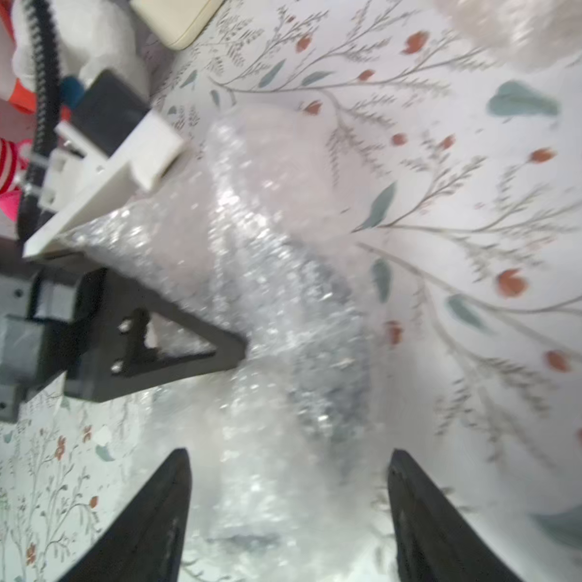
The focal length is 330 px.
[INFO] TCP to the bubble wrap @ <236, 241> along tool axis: 9.2 centimeters
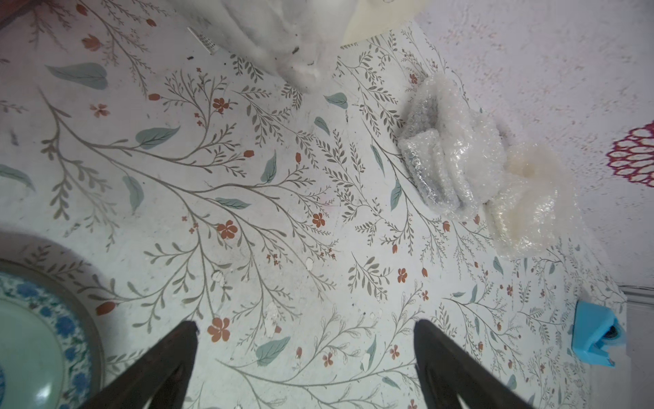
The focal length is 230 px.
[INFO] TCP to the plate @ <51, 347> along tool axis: 2.7 centimeters
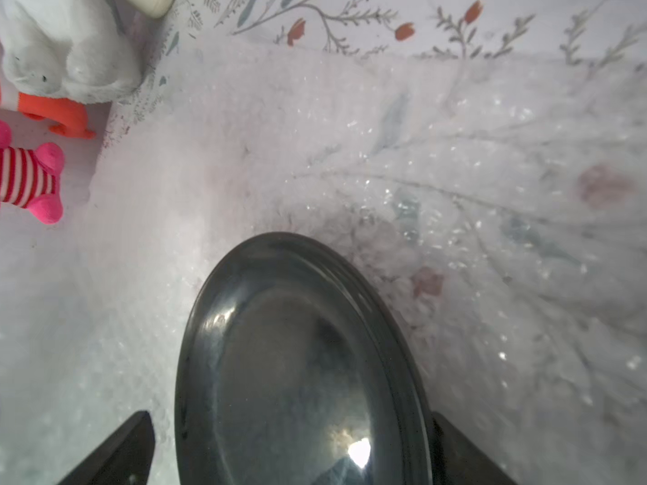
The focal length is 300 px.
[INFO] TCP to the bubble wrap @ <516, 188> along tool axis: 3.6 centimeters
